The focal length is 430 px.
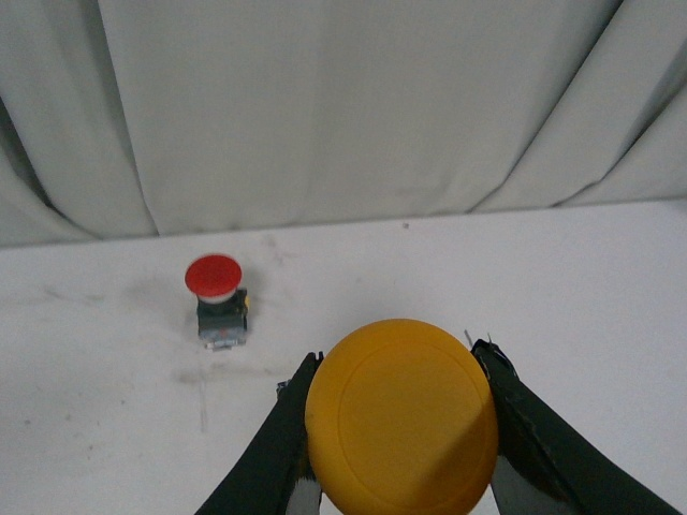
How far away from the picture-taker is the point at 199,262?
11.83 inches

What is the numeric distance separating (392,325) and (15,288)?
39.9 centimetres

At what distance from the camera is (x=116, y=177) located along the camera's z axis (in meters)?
0.33

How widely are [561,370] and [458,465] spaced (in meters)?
0.34

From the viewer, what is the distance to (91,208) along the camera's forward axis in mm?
355

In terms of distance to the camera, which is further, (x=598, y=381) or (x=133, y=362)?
(x=598, y=381)

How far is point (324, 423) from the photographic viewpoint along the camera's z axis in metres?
0.07

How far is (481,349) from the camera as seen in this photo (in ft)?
0.32

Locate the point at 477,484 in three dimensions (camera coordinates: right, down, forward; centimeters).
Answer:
(2.2, 3.7, 7.0)

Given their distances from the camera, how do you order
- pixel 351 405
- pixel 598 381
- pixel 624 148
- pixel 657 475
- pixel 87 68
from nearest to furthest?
pixel 351 405
pixel 87 68
pixel 657 475
pixel 598 381
pixel 624 148

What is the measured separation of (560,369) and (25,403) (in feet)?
1.35

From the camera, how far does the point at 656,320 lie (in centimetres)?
40.7

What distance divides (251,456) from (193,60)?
0.27m

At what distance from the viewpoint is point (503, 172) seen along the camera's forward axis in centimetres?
41.8

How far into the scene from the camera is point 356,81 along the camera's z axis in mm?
303

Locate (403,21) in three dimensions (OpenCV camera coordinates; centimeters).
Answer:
(3.8, -15.6, 27.5)

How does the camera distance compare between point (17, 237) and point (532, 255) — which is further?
point (532, 255)
